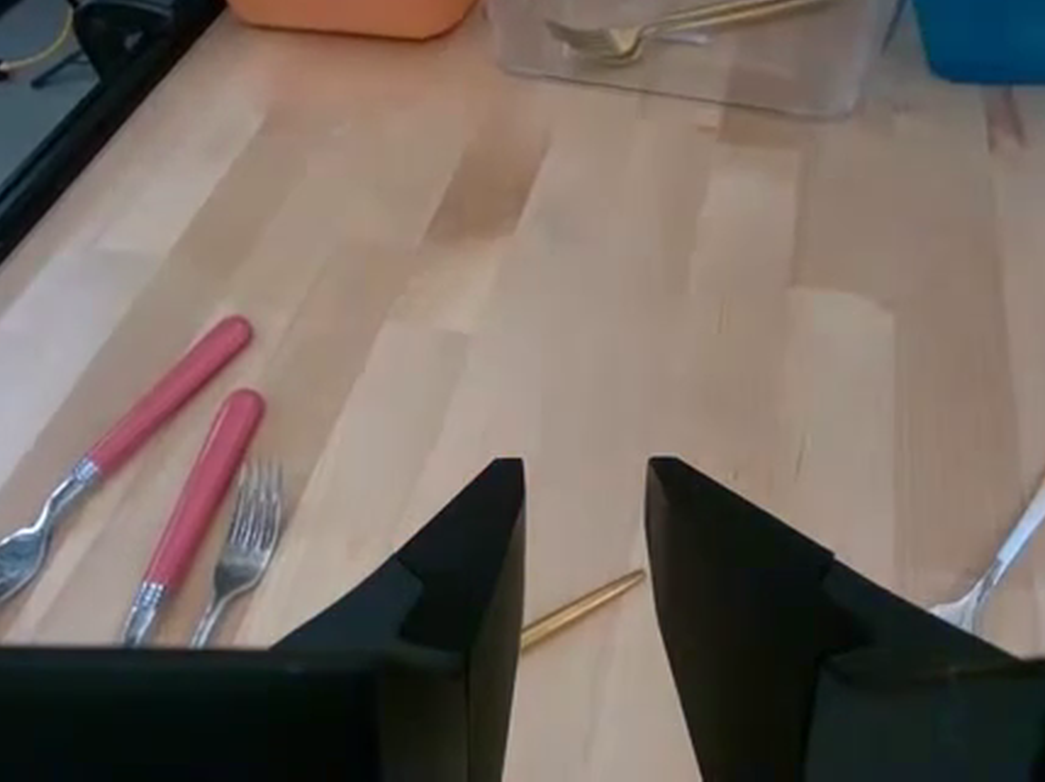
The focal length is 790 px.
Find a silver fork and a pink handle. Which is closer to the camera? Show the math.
Silver fork: pixel (254, 517), depth: about 33.1 cm
Pink handle: pixel (222, 342), depth: about 38.6 cm
Compare the depths: 33.1 < 38.6
Closer to the camera: silver fork
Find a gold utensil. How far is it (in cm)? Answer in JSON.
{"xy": [612, 42], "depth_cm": 46.9}
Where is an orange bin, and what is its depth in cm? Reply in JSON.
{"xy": [400, 1], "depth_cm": 51.0}
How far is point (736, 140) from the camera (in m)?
0.441
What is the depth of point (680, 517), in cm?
8.7
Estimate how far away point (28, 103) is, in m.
2.169
